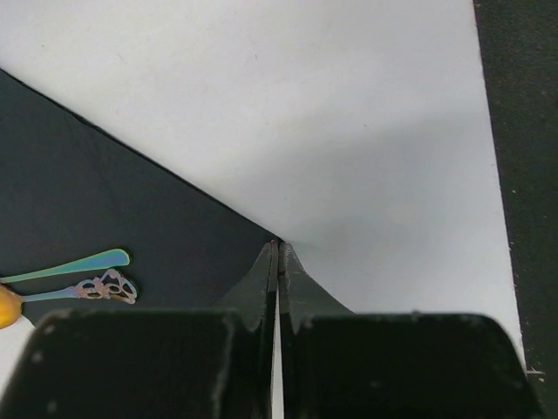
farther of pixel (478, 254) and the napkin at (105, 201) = The napkin at (105, 201)
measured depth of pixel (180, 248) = 176 mm
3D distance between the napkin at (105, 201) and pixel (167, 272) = 52 mm
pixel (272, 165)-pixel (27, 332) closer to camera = Pixel (272, 165)
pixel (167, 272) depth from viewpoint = 186 mm
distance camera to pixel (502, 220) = 115 mm
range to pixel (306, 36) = 116 mm
